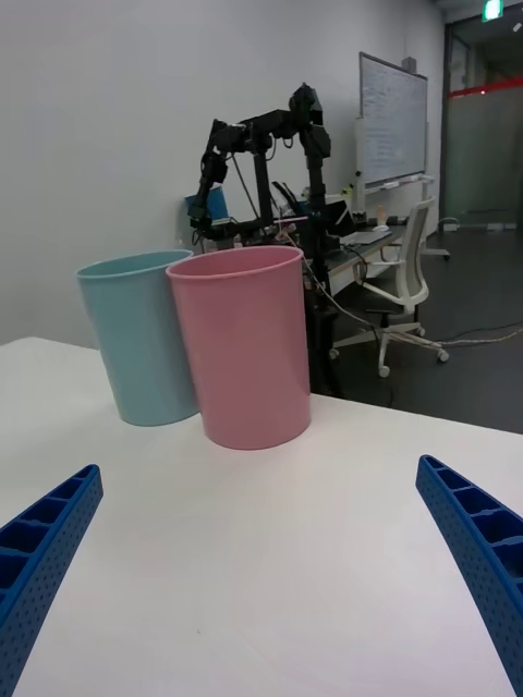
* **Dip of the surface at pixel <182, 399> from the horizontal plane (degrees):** 88 degrees
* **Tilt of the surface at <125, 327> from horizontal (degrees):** 87 degrees
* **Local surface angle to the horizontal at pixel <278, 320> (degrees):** 87 degrees
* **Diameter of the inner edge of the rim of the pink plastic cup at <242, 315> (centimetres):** 15.8 centimetres
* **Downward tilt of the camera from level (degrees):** 21 degrees
